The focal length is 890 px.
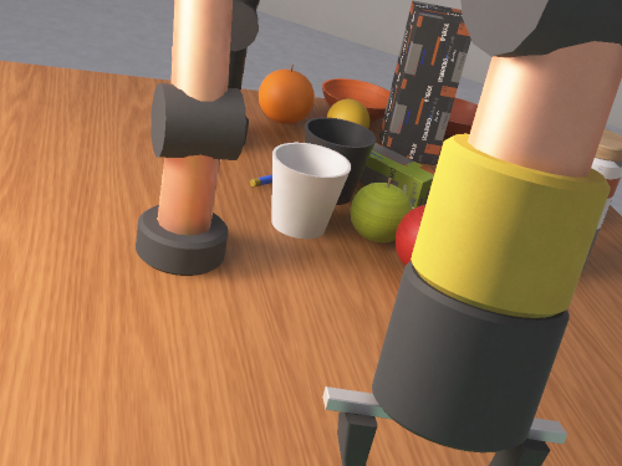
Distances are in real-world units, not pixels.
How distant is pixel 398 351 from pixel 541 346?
0.057m

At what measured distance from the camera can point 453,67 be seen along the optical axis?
1.097 m

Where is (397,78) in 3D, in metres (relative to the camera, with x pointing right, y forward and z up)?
(0.111, 1.144, 0.198)

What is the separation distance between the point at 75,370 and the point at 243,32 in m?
0.479

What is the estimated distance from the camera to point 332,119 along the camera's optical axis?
3.349 ft

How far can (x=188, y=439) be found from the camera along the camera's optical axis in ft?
2.059

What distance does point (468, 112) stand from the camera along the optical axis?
1.317 m

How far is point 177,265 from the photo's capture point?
803mm

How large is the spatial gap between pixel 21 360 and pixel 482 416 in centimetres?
43.1

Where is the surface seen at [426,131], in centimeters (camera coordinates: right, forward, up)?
(14.7, 113.6, 13.0)

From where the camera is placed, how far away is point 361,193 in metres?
0.924

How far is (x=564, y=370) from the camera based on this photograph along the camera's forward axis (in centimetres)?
79.4

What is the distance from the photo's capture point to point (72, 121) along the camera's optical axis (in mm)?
1066

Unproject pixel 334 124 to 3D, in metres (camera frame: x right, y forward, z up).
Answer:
(0.027, 1.023, 0.124)

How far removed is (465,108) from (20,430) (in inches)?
35.10

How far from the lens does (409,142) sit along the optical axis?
3.749 ft

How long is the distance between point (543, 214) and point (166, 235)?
526mm
